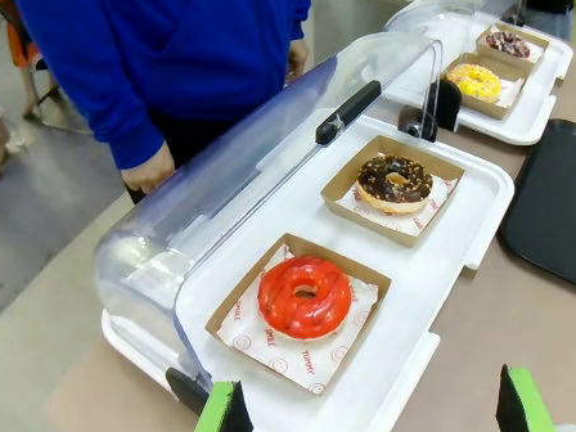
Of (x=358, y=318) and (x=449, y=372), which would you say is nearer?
(x=449, y=372)

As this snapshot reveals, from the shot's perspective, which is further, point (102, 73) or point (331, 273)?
point (102, 73)

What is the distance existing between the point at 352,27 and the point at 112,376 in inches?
49.46

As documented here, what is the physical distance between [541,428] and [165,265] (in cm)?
25.6

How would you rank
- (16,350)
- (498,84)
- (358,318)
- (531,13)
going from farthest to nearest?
(16,350) > (531,13) > (498,84) > (358,318)

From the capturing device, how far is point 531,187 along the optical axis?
585 millimetres

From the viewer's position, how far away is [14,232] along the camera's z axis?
1.942 meters

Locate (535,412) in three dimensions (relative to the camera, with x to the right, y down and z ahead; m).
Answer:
(0.062, 0.050, 0.099)

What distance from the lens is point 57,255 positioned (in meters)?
1.827

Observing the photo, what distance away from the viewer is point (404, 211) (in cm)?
53.5

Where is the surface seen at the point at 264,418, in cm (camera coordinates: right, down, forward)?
(-2.4, 18.2, 39.4)

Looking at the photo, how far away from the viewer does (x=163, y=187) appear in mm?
362

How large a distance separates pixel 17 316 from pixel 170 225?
1.685m

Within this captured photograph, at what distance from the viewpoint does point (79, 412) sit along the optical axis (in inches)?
16.11

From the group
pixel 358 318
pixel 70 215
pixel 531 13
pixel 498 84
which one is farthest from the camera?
pixel 70 215

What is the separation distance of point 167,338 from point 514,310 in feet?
1.168

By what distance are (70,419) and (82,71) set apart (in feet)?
1.442

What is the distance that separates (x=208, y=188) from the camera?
34.0 centimetres

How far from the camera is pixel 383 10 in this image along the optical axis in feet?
3.962

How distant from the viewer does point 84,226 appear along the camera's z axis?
1.925m

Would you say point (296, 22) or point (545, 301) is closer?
point (545, 301)

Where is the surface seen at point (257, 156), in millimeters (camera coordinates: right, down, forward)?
(-23, -46, 354)

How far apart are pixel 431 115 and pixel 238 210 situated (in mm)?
379
